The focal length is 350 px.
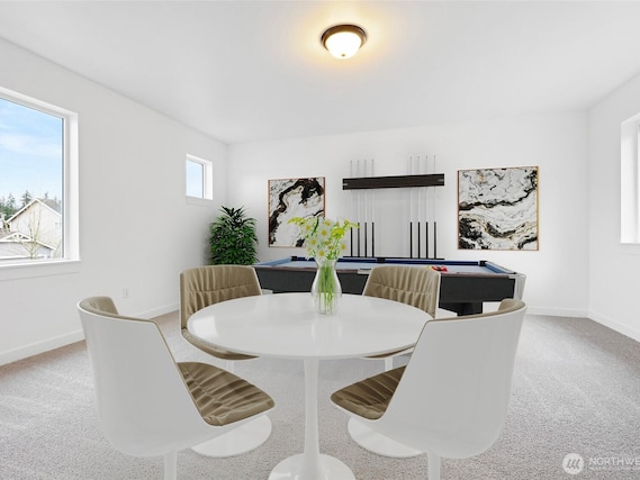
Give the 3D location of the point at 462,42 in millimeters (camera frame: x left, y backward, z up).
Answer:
(-1119, -2769, 1557)

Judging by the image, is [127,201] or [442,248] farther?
[442,248]

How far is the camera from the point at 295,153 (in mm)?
5554

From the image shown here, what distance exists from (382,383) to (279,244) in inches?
172

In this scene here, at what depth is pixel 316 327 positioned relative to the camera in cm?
134

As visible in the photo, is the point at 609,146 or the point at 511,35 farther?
the point at 609,146

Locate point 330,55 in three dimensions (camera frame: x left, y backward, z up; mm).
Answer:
(-81, -2916, 1553)

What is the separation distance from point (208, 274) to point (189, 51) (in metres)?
1.91

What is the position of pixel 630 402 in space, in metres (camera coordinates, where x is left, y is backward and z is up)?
(-1.91, -2.21, -1.00)

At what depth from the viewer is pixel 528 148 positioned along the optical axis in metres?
4.62

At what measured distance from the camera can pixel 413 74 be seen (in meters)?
3.33

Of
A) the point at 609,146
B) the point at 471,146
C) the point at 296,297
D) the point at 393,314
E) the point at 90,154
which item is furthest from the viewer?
the point at 471,146

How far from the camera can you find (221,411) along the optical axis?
1177mm

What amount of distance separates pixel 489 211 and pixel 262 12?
3785mm

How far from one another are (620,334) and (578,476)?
287cm

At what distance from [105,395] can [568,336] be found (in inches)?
161

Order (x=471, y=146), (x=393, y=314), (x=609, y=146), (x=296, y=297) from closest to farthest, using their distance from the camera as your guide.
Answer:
(x=393, y=314) → (x=296, y=297) → (x=609, y=146) → (x=471, y=146)

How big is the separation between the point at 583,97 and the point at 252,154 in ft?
14.6

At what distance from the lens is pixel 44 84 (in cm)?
295

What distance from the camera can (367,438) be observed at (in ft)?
5.83

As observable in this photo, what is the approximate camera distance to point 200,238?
5170 millimetres

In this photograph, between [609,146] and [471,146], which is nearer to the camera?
[609,146]

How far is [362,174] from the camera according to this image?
524cm
